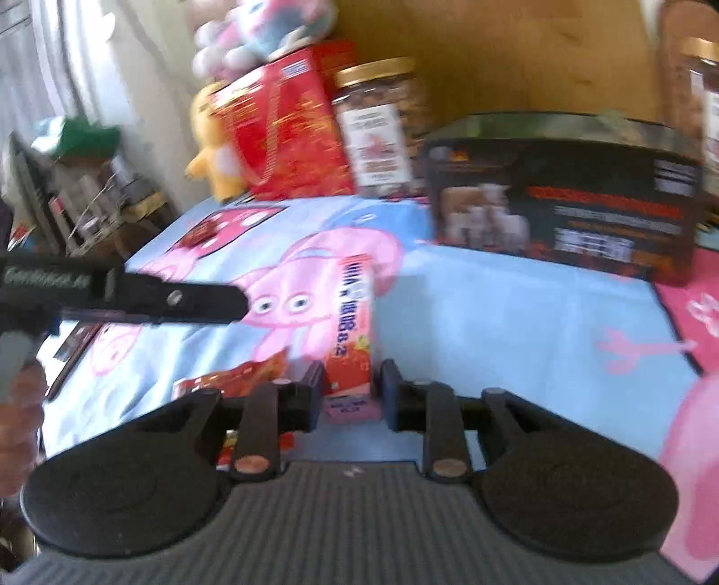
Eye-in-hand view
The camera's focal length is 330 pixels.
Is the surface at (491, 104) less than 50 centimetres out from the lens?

yes

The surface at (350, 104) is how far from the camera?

~31.9 centimetres

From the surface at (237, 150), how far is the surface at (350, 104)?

~22.5 centimetres

